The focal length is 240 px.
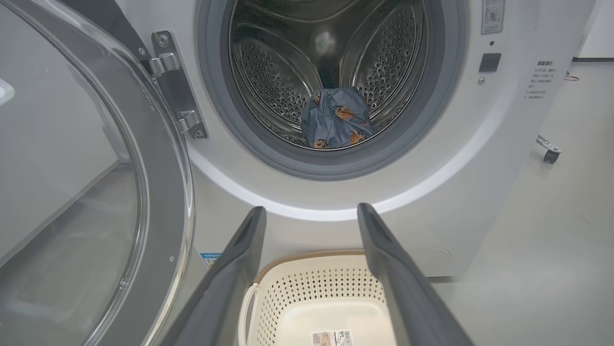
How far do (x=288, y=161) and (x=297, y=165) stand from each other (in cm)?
1.6

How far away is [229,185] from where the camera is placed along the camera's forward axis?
1.318 feet

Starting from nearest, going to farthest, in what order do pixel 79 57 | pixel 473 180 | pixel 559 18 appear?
1. pixel 79 57
2. pixel 559 18
3. pixel 473 180

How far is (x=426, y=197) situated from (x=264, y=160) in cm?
28.8

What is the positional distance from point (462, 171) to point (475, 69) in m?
0.158

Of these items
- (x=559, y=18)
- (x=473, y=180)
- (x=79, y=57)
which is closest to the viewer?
(x=79, y=57)

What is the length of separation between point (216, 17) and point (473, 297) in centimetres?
75.1

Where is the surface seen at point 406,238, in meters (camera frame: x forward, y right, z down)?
(0.473, 0.199, 0.110)

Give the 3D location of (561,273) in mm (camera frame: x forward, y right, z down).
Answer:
(628, 721, 255)

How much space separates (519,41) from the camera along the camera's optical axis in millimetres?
267

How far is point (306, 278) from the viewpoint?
50.1 cm

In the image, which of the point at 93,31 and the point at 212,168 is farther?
the point at 212,168

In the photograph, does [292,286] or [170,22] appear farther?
[292,286]

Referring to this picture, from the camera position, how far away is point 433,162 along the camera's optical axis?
14.67 inches

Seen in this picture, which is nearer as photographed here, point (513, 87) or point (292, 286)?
point (513, 87)

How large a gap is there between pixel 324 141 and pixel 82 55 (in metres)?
0.351

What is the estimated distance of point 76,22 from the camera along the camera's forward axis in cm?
16.7

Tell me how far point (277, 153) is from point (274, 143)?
1.7cm

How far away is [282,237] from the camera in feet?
1.520

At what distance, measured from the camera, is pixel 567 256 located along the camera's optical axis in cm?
67.8

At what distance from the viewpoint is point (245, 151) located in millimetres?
380

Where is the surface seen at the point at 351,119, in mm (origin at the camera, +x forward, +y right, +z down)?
(454, 84, -123)

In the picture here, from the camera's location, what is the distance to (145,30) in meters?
0.273
